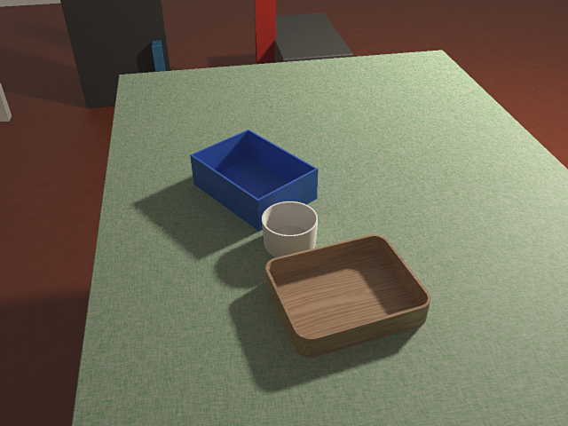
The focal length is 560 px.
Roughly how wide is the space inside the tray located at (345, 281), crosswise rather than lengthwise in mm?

185

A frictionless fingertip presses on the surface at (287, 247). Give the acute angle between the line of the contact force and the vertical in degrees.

87

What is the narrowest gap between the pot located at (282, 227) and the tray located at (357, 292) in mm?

26

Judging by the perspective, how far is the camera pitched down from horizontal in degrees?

38

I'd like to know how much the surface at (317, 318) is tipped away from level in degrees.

0

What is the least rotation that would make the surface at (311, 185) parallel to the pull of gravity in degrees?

0

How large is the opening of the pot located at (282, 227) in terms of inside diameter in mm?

101

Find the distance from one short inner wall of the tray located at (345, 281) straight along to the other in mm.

229

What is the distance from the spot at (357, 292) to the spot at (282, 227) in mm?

226

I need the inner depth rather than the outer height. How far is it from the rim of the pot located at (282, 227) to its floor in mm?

58

